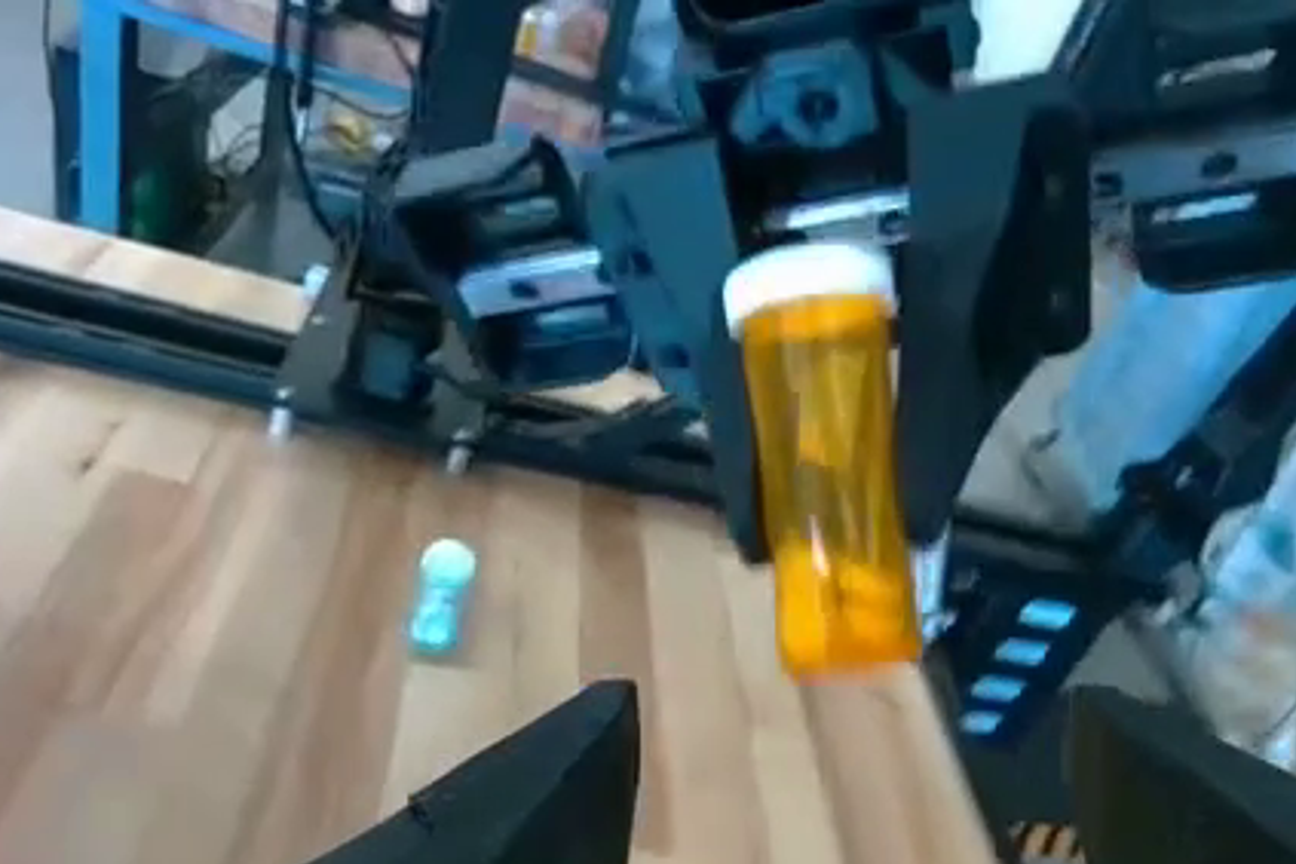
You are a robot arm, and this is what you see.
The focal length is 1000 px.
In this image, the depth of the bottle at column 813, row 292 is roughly 13.9 centimeters.
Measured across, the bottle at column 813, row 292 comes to 2.0 centimeters.
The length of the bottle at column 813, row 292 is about 6.2 centimeters.
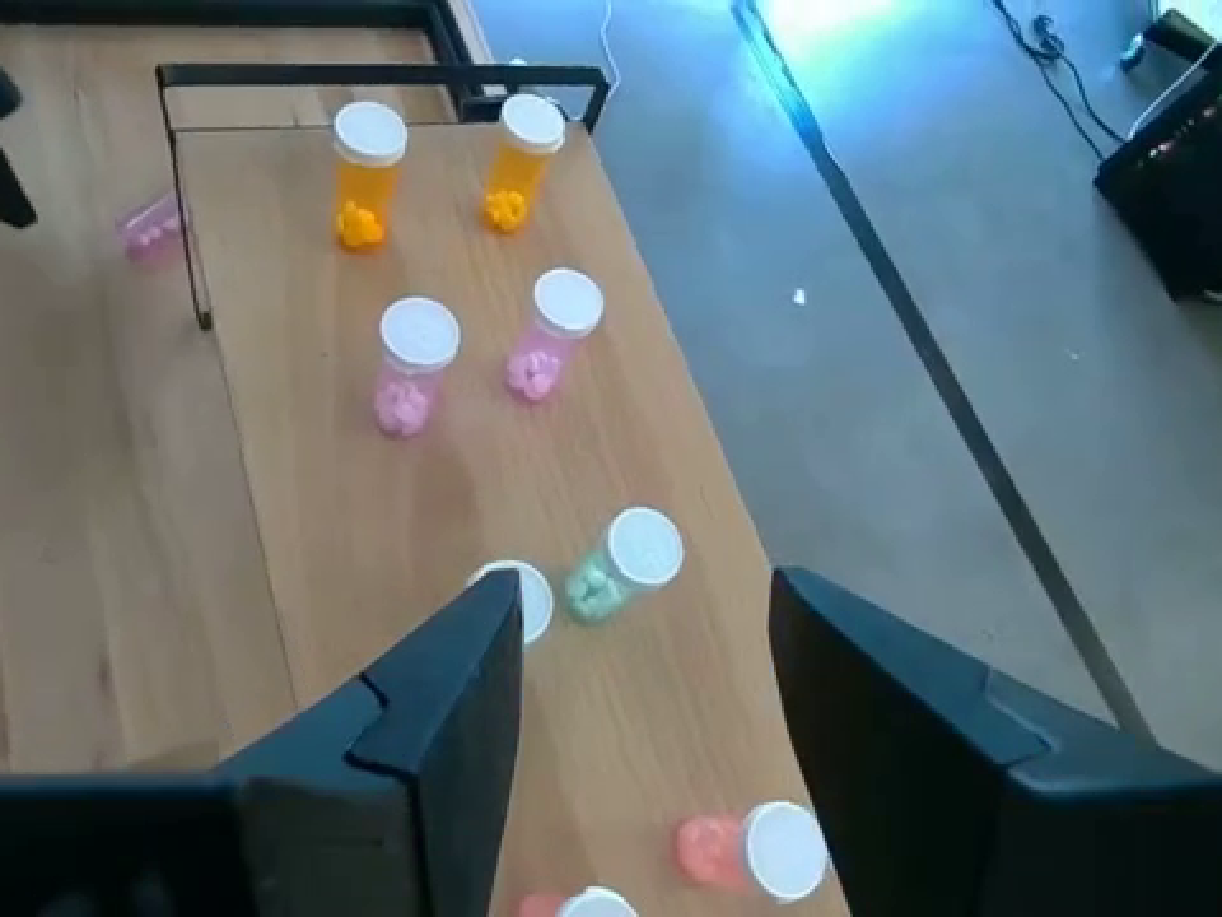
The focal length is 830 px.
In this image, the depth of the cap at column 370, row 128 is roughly 30.7 centimeters.
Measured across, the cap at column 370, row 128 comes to 2.5 centimeters.
